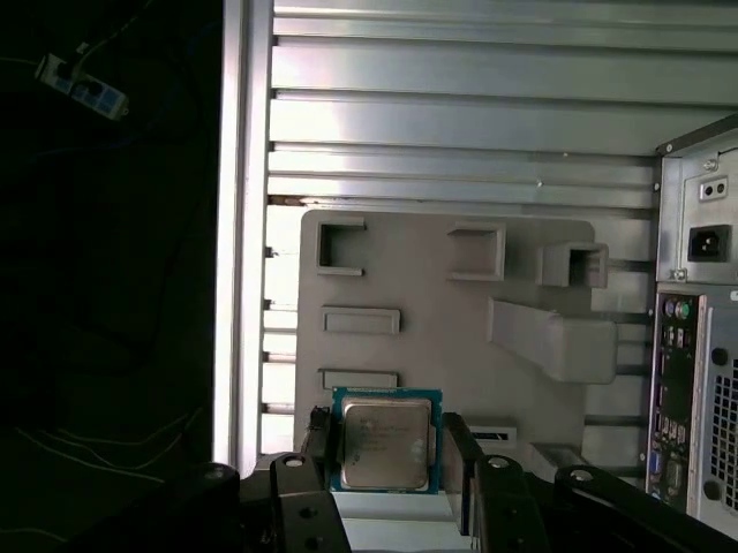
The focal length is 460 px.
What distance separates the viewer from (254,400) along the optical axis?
0.351m

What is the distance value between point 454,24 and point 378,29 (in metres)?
0.057

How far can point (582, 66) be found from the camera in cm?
33.8

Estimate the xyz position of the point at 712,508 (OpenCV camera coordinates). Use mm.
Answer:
(211, 136, 276)

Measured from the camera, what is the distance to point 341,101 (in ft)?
1.123

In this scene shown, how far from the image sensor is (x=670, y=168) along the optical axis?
330mm

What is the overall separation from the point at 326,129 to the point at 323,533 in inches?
12.14

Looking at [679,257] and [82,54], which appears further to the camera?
[82,54]

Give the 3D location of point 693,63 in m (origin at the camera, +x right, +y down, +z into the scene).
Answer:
(0.243, -0.165, 0.336)

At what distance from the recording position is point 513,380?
341mm

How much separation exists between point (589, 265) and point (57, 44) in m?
1.418

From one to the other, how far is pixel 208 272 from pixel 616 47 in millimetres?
1056

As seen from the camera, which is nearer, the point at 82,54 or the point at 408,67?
the point at 408,67

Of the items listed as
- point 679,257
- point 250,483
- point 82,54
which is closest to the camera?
point 250,483

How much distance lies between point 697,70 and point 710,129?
87mm

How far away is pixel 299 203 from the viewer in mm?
349

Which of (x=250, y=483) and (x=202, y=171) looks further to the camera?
(x=202, y=171)

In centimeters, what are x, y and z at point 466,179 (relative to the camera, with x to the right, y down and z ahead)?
(7.5, -8.0, 34.4)

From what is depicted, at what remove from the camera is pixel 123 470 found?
1217 millimetres

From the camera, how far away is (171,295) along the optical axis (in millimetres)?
1195

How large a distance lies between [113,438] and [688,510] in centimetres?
130.6

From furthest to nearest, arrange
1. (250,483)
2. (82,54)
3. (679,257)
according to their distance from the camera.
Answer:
(82,54) > (679,257) > (250,483)

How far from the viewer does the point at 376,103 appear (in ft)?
1.123
